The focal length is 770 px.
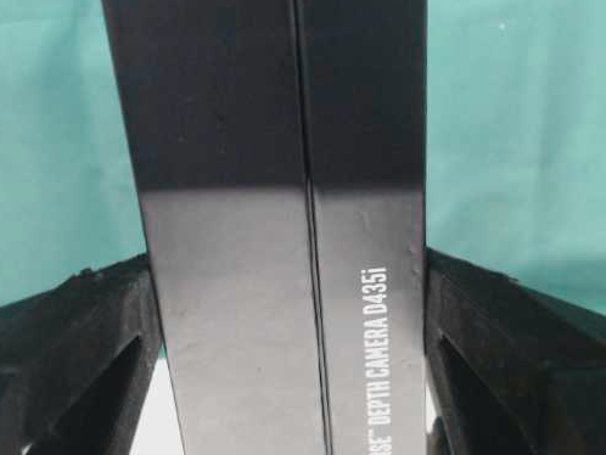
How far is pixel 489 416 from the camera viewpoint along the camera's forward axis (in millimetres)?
131

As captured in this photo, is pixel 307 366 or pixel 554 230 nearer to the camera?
pixel 307 366

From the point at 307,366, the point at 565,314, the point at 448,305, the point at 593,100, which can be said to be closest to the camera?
the point at 565,314

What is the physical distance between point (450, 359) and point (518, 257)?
0.373 meters

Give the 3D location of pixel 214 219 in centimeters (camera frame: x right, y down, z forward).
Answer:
(-1.7, -0.2, 14.8)

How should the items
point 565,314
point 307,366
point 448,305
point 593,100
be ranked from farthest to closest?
point 593,100
point 307,366
point 448,305
point 565,314

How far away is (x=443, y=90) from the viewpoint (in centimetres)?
44.8

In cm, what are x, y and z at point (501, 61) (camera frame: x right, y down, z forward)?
(11.2, -9.4, 44.1)

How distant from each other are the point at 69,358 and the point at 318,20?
0.229ft

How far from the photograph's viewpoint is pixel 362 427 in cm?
16.7

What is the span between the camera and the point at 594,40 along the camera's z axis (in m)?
0.439

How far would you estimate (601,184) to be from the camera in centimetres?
48.0

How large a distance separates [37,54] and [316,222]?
327 mm

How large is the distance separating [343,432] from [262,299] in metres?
0.037

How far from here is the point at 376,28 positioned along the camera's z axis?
0.443 feet

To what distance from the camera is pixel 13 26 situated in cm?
41.6

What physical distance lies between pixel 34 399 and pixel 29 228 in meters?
0.395

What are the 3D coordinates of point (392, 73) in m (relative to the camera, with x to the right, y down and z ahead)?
(0.016, -0.027, 0.138)

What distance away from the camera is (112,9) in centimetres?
13.2

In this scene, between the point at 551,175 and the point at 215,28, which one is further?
the point at 551,175

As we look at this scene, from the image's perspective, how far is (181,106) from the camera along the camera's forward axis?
0.139 meters

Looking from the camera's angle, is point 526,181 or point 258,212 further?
point 526,181

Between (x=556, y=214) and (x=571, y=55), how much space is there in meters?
0.101
